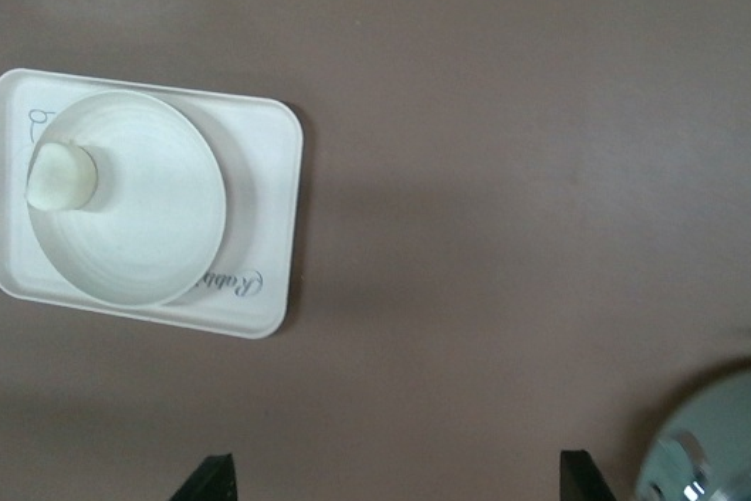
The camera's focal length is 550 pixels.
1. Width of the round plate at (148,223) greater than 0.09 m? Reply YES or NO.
YES
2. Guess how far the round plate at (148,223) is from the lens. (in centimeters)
52.0
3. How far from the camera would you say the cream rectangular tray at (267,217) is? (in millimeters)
506
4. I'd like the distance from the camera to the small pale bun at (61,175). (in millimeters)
487
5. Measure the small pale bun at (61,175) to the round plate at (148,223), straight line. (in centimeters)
8.1
